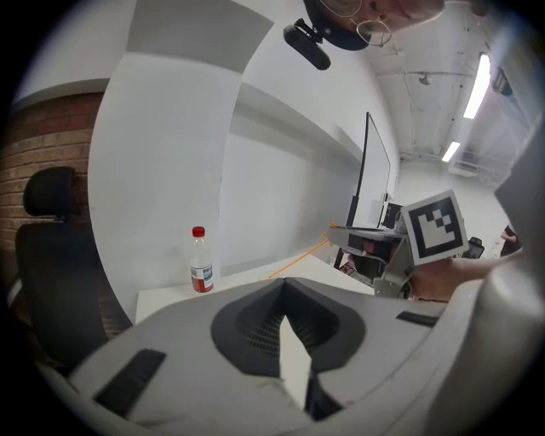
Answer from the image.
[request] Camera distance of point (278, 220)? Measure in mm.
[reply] 781mm
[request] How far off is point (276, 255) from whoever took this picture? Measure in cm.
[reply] 84.8cm
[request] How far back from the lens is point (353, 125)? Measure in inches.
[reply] 30.2in
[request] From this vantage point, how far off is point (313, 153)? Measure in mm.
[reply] 816mm
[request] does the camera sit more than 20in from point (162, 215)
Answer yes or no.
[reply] no
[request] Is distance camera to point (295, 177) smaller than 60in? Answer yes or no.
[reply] yes
